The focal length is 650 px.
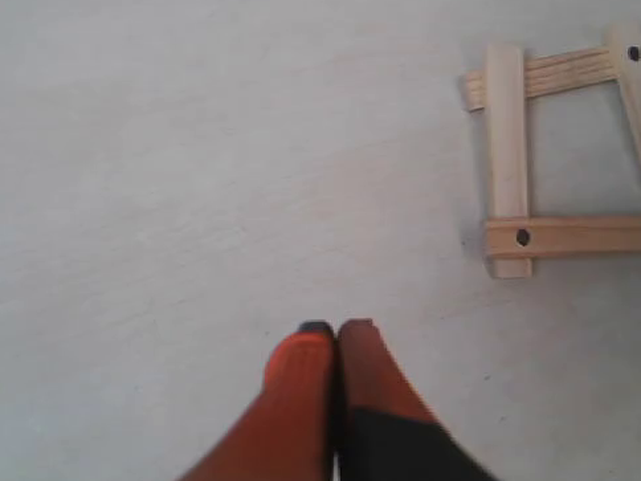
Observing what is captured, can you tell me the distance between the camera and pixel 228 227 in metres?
0.282

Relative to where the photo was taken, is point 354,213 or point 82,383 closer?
point 82,383

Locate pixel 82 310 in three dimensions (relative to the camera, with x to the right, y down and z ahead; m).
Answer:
(-0.094, 0.027, 0.263)

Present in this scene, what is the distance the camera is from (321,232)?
0.292 m

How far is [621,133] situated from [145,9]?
24.8 cm

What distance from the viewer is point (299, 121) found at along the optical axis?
0.297 metres

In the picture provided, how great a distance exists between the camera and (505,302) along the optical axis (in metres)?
0.310

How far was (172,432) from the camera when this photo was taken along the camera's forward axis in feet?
0.872

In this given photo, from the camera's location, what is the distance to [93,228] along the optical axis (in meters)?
0.268

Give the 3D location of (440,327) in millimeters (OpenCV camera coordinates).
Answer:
(55, 40, 300)

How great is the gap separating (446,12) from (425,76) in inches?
1.50

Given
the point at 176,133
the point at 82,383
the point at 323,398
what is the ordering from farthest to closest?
the point at 176,133, the point at 82,383, the point at 323,398

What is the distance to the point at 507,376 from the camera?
30.5 cm

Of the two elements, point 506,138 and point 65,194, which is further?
point 506,138

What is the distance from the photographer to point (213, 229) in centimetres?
28.0

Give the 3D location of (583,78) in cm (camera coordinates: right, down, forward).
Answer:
(13.8, -8.5, 33.6)

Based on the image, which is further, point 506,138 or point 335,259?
point 506,138

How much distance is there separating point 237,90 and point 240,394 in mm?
131

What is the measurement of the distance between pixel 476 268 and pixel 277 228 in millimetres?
97

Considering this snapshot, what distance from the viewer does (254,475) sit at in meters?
0.072

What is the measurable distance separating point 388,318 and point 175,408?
9.8 cm

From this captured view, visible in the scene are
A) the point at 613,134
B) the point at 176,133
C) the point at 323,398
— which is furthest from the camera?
the point at 613,134

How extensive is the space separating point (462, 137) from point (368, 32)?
69mm
